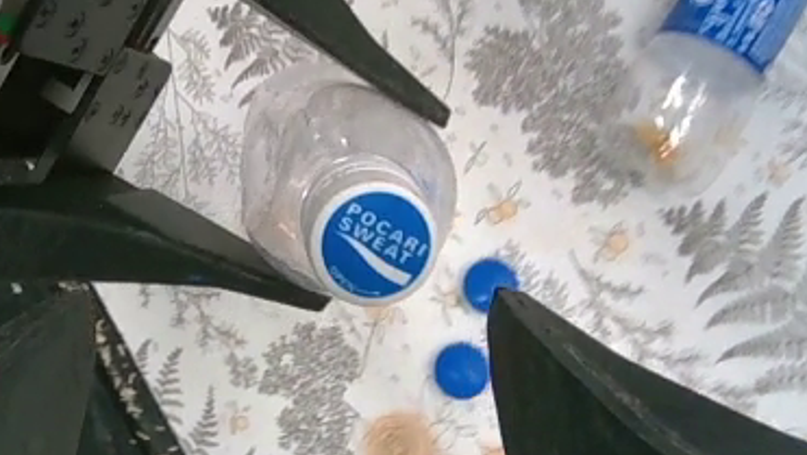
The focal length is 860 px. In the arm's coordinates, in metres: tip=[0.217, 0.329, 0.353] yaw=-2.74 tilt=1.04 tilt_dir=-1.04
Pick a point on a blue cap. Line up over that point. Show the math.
Blue cap: at (460, 371)
Spot straight below the gripper: (431, 321)
Gap right in the image ≈ 0.016 m
Gap up in the image ≈ -0.026 m
Image right, in the arm's axes = (cos(yaw), sin(yaw)) = (cos(-2.74), sin(-2.74)) = (-0.920, -0.391)
Image up, in the arm's axes = (-sin(yaw), cos(yaw)) = (0.391, -0.920)
Move = gap right * image right + gap up * image up = 0.016 * (-0.920, -0.391) + (-0.026) * (0.391, -0.920) = (-0.025, 0.018) m
New position = tip + move = (0.217, 0.329) + (-0.025, 0.018) = (0.192, 0.347) m
Length of the move = sqrt((-0.025)^2 + 0.018^2) = 0.031 m
Lined up before the move (within 0.02 m)? 0.031 >= 0.02, so no
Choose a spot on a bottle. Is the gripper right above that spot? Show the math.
Bottle: at (349, 181)
Spot straight below the gripper: (431, 321)
Gap right in the image ≈ 0.004 m
Gap up in the image ≈ 0.029 m
Image right, in the arm's axes = (cos(yaw), sin(yaw)) = (cos(-2.74), sin(-2.74)) = (-0.920, -0.391)
Image up, in the arm's axes = (-sin(yaw), cos(yaw)) = (0.391, -0.920)
Move = gap right * image right + gap up * image up = 0.004 * (-0.920, -0.391) + 0.029 * (0.391, -0.920) = (0.008, -0.028) m
New position = tip + move = (0.217, 0.329) + (0.008, -0.028) = (0.225, 0.301) m
Length of the move = sqrt(0.008^2 + (-0.028)^2) = 0.029 m
Lined up (within 0.02 m)? 0.029 >= 0.02, so no
